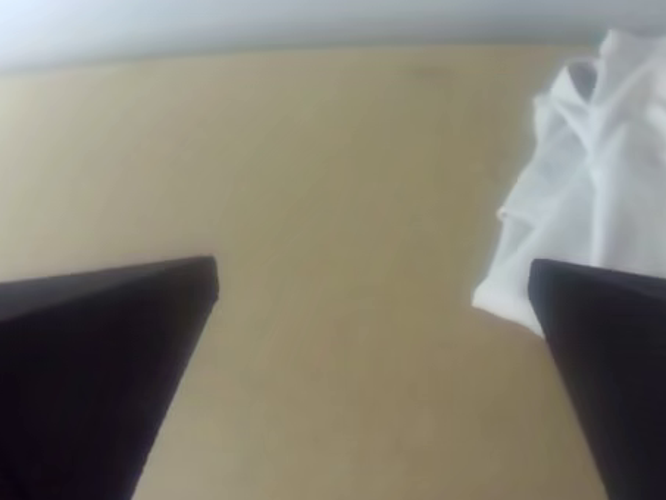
Q: Need depth of point x=627, y=69 from the camera.
[A] 47 cm [B] 28 cm
A: [B] 28 cm
Q: Point x=219, y=308 vs point x=535, y=365, which is nearer the lens?
[A] point x=535, y=365 [B] point x=219, y=308
A: [A] point x=535, y=365
Q: how far is it point x=253, y=72 to point x=94, y=147
[A] 25 cm [B] 17 cm [C] 38 cm
A: [B] 17 cm
Q: What's the camera's distance to point x=190, y=122?
[A] 24 cm [B] 73 cm [C] 42 cm [D] 127 cm
A: [C] 42 cm
Q: How much extra depth does point x=94, y=147 have over point x=337, y=411?
[A] 28 cm [B] 16 cm
A: [B] 16 cm
Q: How far is point x=535, y=365 from point x=627, y=69?
[A] 20 cm [B] 38 cm
A: [A] 20 cm
Q: What's the distance from my viewpoint to point x=253, y=72?
[A] 44 cm [B] 77 cm
A: [A] 44 cm
